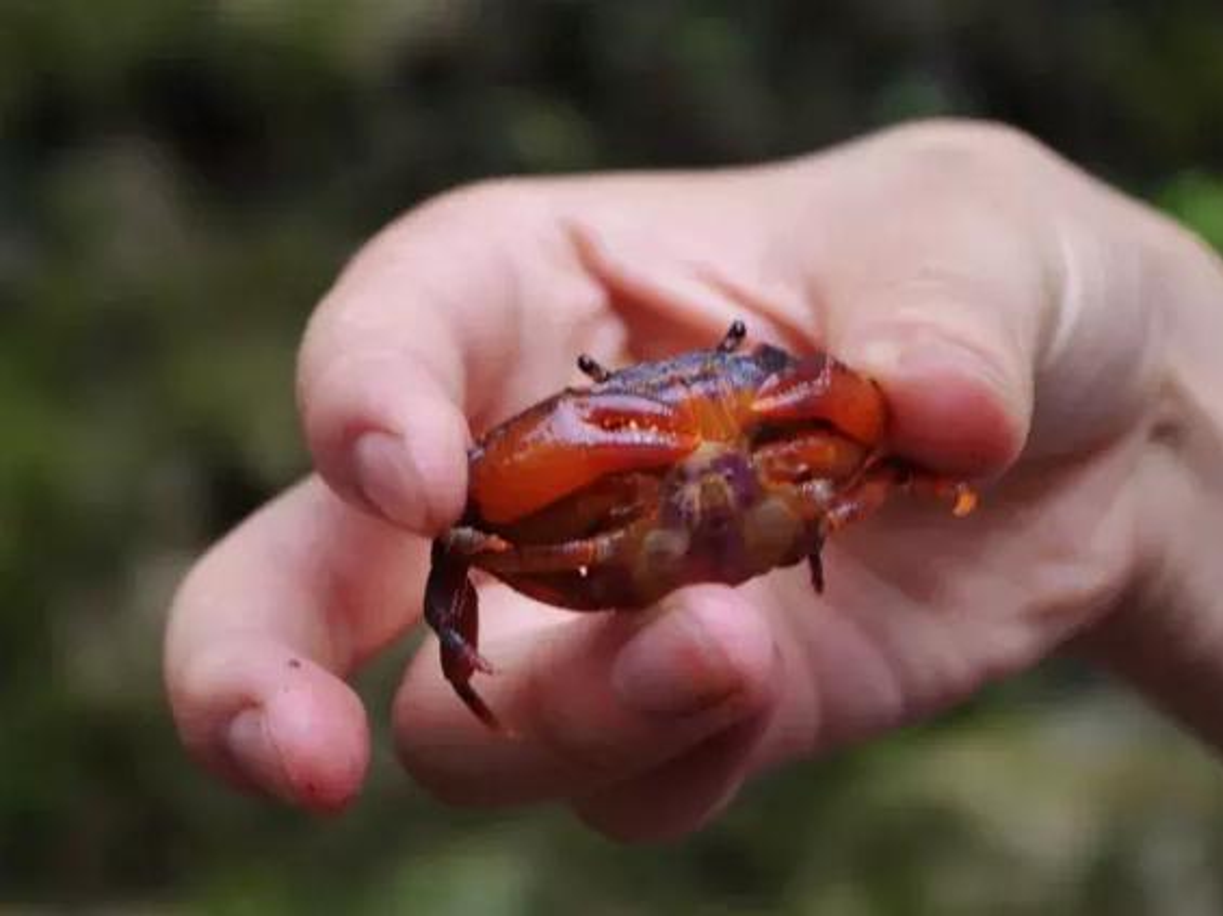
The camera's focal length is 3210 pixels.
Report the depth value at the crab shell.
(1) 16.4 centimetres (2) 28.1 centimetres
=> 2
What distance is point (882, 321) from the camera at?
(1) 29.9 centimetres (2) 222.8 centimetres (3) 58.4 centimetres (4) 114.1 centimetres
=> 1
Which is farther out, point (875, 605) or point (566, 551)?
(1) point (875, 605) (2) point (566, 551)
=> 1
What's the distance from my viewpoint to point (650, 427)?
(1) 42.4 centimetres (2) 28.3 centimetres (3) 63.3 centimetres
=> 2
